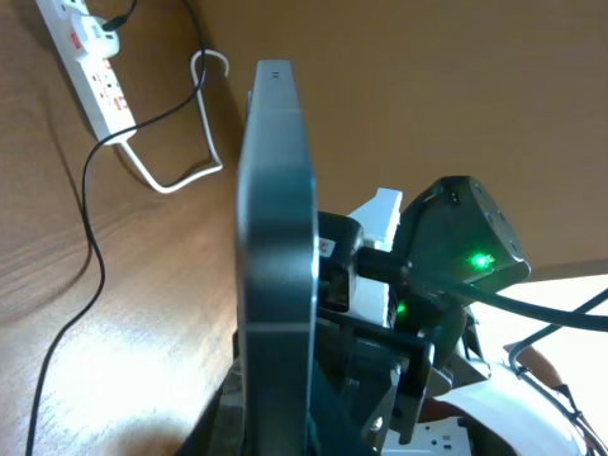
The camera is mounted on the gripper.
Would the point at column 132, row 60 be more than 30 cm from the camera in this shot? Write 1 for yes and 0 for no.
1
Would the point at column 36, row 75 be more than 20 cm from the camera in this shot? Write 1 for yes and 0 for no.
1
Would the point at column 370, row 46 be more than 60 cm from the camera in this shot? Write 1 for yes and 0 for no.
1
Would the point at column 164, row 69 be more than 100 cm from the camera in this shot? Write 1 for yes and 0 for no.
0
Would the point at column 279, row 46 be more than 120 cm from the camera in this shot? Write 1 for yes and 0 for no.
0
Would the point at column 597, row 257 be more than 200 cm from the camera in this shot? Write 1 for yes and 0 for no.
0
